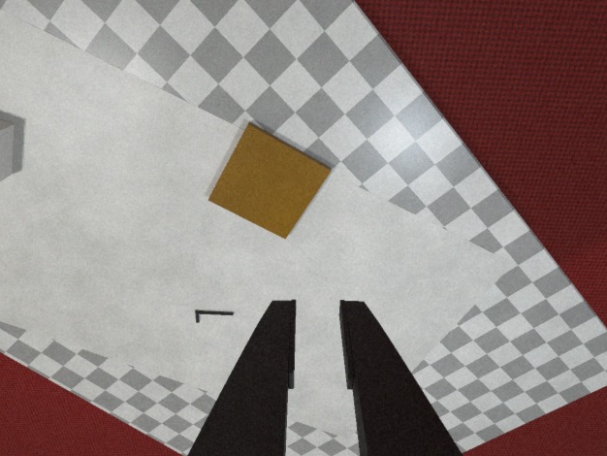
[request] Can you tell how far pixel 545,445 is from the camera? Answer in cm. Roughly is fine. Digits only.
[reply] 163
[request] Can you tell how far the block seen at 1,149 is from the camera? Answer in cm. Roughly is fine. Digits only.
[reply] 37
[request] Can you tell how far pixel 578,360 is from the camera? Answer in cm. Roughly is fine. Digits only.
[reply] 53
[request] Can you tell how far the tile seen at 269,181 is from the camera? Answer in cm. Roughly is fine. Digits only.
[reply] 40
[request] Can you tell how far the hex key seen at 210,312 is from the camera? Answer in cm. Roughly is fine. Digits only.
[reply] 49
